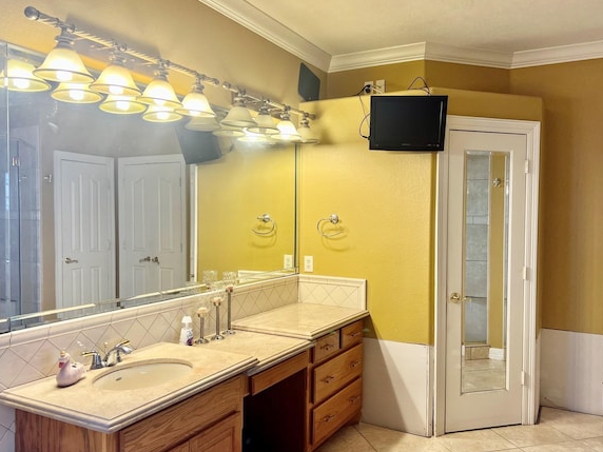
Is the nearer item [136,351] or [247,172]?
[136,351]

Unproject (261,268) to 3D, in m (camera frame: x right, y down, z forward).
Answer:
(-0.27, 0.29, 3.34)

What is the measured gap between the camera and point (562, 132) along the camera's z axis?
3.66 m

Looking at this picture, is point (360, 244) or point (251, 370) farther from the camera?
point (360, 244)

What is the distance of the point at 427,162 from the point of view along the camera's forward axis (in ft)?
10.5

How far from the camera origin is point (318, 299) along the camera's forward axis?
11.7 ft

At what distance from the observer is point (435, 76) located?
363 cm

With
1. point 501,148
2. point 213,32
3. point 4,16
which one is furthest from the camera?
point 501,148

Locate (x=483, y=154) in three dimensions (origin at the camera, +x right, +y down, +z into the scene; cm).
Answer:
(124, -49, 330)

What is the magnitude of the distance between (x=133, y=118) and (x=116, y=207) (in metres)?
0.43

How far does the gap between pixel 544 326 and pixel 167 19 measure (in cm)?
338

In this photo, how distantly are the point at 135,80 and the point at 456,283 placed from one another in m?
2.33

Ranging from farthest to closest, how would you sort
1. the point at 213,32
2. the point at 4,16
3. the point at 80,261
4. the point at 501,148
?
the point at 501,148
the point at 213,32
the point at 80,261
the point at 4,16

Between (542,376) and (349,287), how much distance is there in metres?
1.71

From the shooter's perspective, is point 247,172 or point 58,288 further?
point 247,172

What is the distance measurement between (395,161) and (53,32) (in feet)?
7.01

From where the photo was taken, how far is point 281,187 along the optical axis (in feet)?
11.6

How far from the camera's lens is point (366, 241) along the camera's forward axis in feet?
11.2

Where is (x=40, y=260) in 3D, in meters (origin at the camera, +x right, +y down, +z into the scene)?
(-1.02, 0.14, 1.91)

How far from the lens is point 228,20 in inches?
113

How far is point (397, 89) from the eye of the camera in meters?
3.69

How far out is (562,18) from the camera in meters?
3.08

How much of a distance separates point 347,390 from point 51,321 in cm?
192
